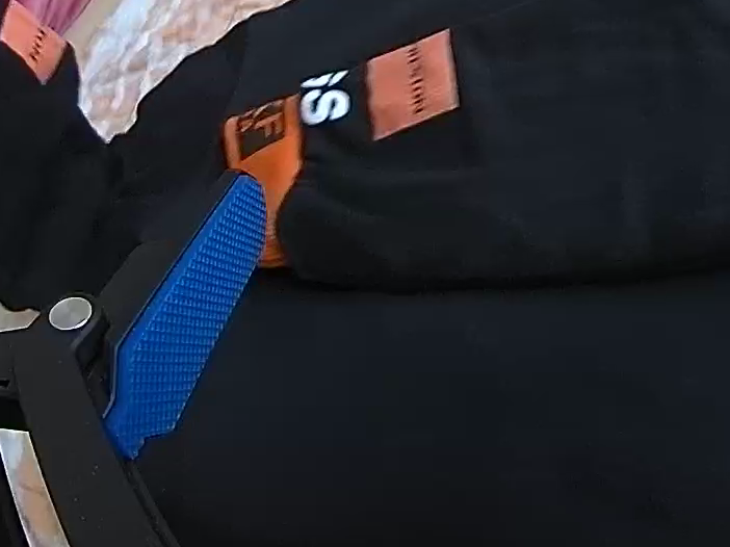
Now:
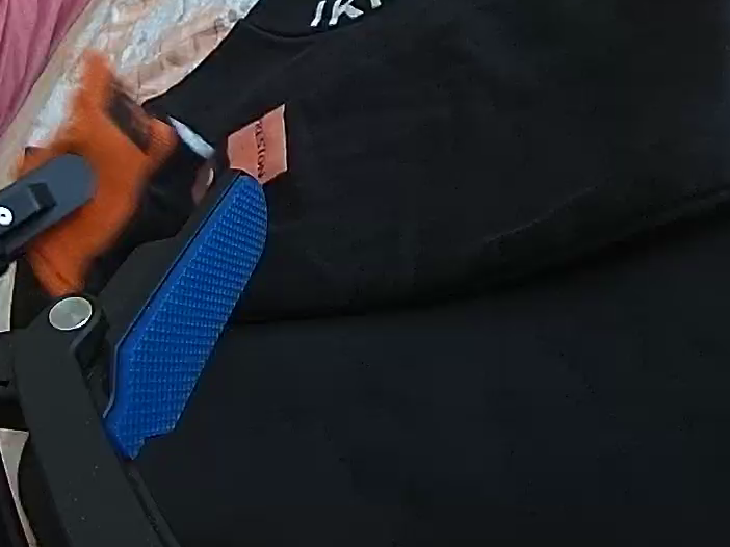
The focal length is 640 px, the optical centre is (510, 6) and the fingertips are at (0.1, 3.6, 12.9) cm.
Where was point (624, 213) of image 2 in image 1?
out of view
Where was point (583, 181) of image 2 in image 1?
out of view
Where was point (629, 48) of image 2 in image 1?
out of view
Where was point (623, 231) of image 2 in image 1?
out of view
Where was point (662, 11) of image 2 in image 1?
out of view
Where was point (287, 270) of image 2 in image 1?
[463, 230]
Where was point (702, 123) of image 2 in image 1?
out of view
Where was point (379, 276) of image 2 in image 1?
[600, 240]
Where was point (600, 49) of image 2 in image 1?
out of view
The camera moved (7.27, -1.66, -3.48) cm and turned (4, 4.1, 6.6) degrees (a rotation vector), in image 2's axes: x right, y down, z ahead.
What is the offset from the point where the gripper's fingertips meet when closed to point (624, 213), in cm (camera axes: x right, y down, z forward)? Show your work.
Same point in image 1: out of view, so can't triangulate
Estimated depth ~ 18.9 cm
Right of the camera ~ 3.5 cm
Down from the camera ~ 6.4 cm
Offset = (right, down, depth) - fingertips = (3.5, 6.4, 18.9) - (0.1, 3.6, 12.9) = (3.4, 2.8, 6.0) cm
Between the fingers? no
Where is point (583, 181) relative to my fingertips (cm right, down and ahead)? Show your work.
Same point in image 1: out of view, so can't triangulate
Estimated depth ~ 21.0 cm
Right of the camera ~ 2.5 cm
Down from the camera ~ 5.9 cm
Offset = (right, down, depth) - fingertips = (2.5, 5.9, 21.0) - (0.1, 3.6, 12.9) = (2.4, 2.3, 8.1) cm
Between the fingers? no
